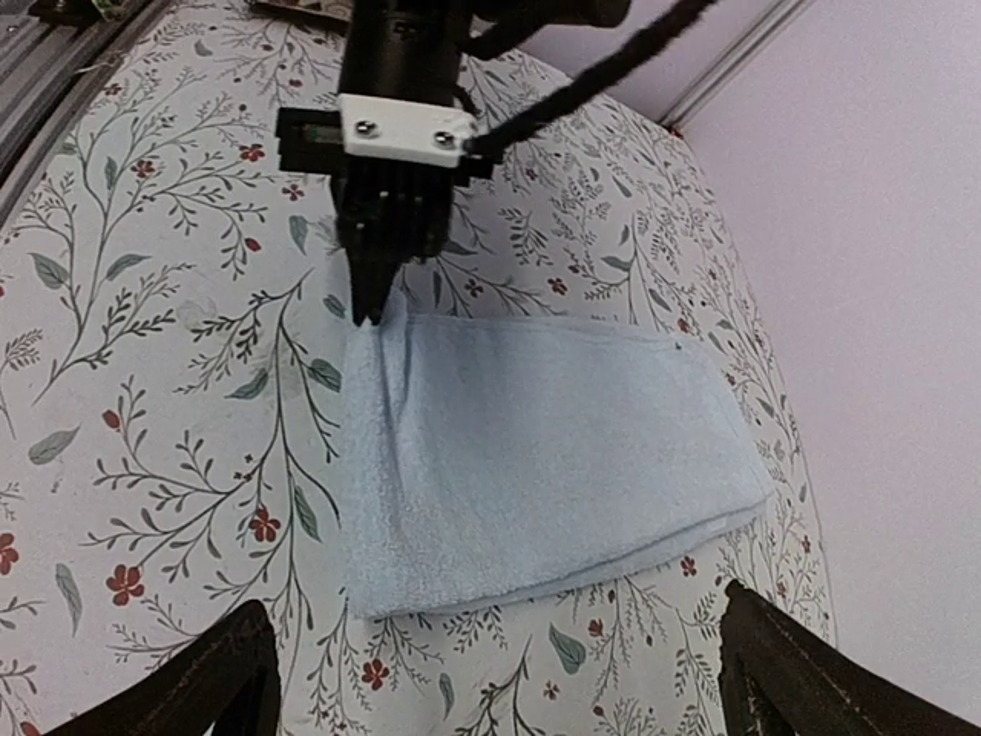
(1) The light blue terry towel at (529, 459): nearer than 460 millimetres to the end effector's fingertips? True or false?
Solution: True
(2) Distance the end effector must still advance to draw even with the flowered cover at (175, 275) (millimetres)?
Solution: I'd say 186 millimetres.
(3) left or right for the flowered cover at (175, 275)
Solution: left
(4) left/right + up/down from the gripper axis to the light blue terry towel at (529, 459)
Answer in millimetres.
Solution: Shift 21 millimetres right and 96 millimetres down.
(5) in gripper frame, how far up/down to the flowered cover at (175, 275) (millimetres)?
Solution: Move the gripper 25 millimetres up.
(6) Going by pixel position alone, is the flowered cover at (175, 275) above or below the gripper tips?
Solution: The flowered cover at (175, 275) appears above the gripper tips in the image.
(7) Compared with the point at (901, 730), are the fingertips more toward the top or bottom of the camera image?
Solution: The fingertips are nearer the top of the camera image than the point at (901, 730).
